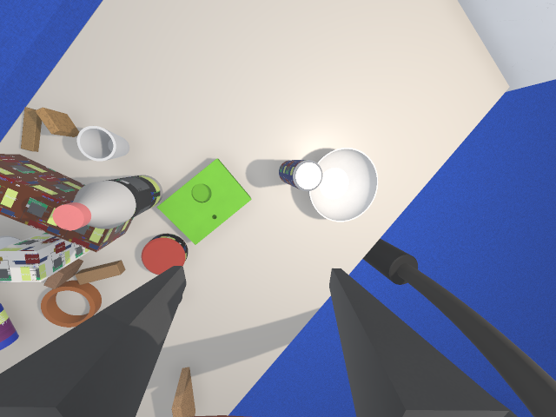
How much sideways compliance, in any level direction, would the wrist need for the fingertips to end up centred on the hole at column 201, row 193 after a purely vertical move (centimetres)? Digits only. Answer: 8.1
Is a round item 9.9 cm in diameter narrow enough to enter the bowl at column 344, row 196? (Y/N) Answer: Y
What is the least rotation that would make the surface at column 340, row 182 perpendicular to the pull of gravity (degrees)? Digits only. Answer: 0
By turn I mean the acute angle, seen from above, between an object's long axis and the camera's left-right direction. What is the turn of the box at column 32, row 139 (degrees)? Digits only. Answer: 73
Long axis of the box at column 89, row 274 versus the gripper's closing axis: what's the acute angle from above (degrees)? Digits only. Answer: 12
